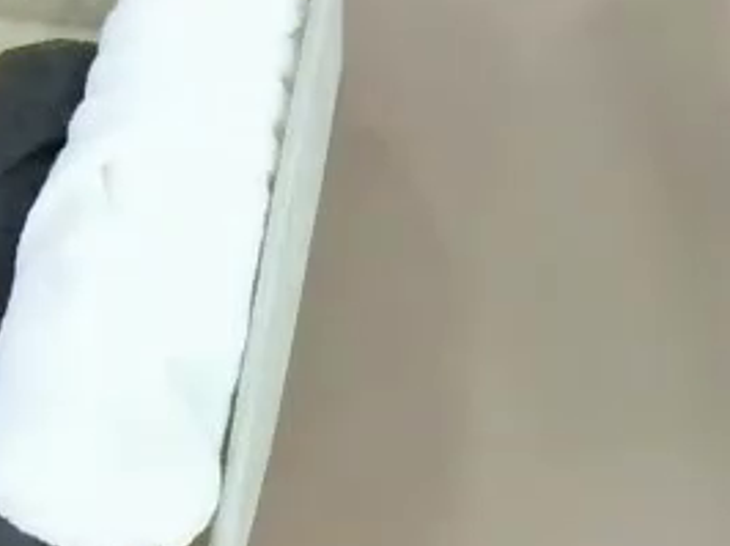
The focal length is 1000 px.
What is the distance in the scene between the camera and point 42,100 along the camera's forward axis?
0.383m

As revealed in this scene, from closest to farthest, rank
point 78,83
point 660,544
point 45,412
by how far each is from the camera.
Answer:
point 45,412
point 78,83
point 660,544

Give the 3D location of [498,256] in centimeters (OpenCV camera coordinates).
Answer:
(5.9, -0.8, 44.4)

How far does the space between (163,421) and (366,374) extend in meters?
0.143

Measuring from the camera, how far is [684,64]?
0.458 m

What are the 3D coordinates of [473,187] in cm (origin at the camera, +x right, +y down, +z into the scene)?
(4.9, -3.9, 44.7)

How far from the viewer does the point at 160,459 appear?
0.308m

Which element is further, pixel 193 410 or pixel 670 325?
pixel 670 325

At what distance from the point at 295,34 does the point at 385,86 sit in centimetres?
11.4

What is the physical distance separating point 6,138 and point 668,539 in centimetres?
33.8

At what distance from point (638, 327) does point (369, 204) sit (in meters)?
0.135

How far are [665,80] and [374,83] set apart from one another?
139 mm

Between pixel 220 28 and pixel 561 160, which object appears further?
pixel 561 160

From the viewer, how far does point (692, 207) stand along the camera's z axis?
0.450 metres

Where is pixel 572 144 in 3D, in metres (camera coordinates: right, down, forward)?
(0.095, -0.061, 0.451)

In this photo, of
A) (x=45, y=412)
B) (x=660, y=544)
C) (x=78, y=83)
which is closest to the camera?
(x=45, y=412)

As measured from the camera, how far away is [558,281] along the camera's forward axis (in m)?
0.444

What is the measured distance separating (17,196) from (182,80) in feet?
0.320

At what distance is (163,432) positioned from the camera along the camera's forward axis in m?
0.308

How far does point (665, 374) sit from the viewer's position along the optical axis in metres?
0.441

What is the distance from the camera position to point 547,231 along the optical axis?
17.57 inches

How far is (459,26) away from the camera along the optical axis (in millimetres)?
455
